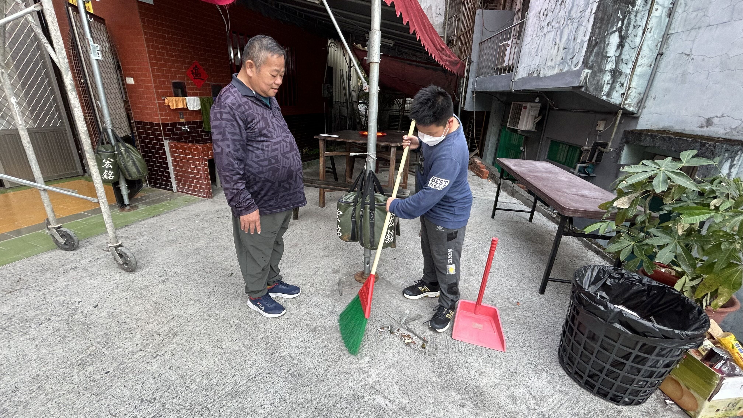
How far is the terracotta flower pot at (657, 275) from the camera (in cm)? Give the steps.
Opposite edges: (642, 266), (676, 283)
Actual size ≈ 27.8 cm
Apparent size = √((676 - 642)² + (283 - 266)²) = 38 px
Focal length ≈ 310 px
Depth = focal length × actual size / apparent size = 310 × 27.8 / 38 = 226.8 cm
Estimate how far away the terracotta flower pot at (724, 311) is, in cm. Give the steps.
Opposite edges: (709, 317), (739, 302)
Actual size ≈ 22.6 cm
Apparent size = √((739 - 709)² + (317 - 302)²) = 34 px
Depth = focal length × actual size / apparent size = 310 × 22.6 / 34 = 206.1 cm
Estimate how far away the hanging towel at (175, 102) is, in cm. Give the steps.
Opposite edges: (165, 102), (186, 102)
Actual size ≈ 32.2 cm
Apparent size = 186 - 165 = 21 px
Depth = focal length × actual size / apparent size = 310 × 32.2 / 21 = 475.3 cm
